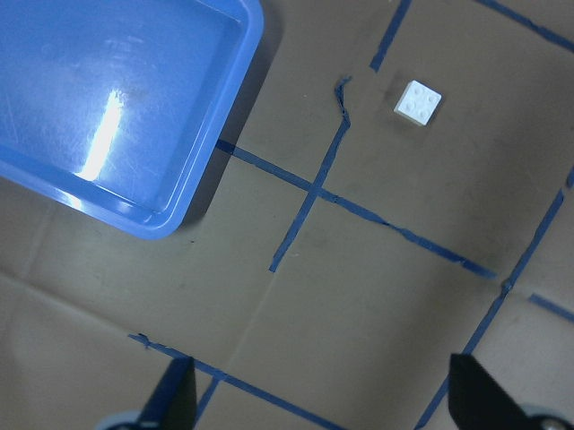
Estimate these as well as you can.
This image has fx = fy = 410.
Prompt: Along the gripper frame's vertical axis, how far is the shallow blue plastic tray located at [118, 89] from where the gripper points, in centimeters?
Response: Move 16.3 cm up.

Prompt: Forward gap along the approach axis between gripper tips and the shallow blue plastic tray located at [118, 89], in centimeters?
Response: Estimated 28.4 cm.

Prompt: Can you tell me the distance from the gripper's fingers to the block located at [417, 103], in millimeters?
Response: 317 mm away.

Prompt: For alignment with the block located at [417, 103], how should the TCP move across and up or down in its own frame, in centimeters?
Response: You'd move 11.3 cm right and 14.4 cm up.

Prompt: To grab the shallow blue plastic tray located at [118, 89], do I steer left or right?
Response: Looks like left.

